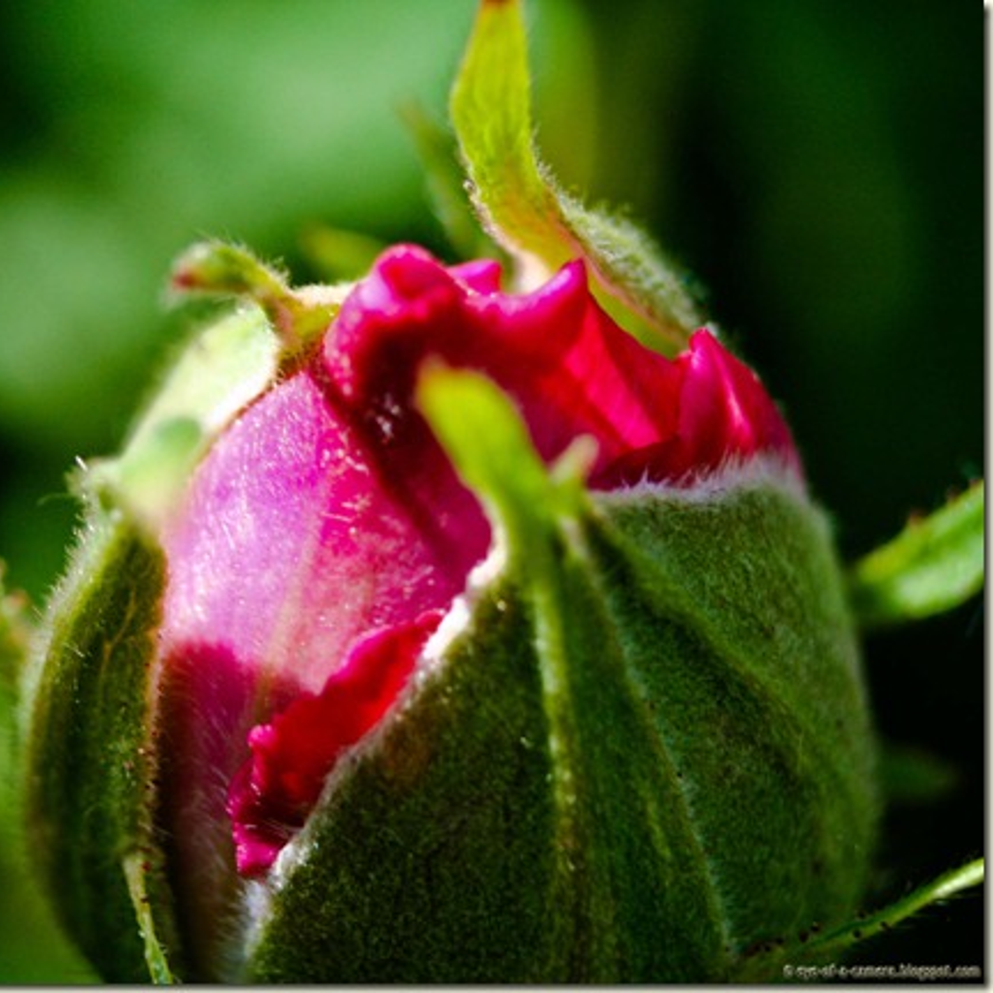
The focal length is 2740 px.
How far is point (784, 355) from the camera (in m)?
0.09
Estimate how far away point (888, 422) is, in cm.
8.6
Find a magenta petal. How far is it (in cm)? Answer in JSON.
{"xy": [316, 740], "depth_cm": 5.4}
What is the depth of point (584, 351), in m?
0.06
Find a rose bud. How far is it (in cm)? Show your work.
Location: (448, 662)
Opposite edges: (33, 683), (849, 641)
Size in the image = √((849 - 33)² + (683 - 641)²) = 817 px
Actual size ≈ 1.6 cm
Depth = focal length × actual size / size in the image = 2740 × 1.6 / 817 = 5.4 cm
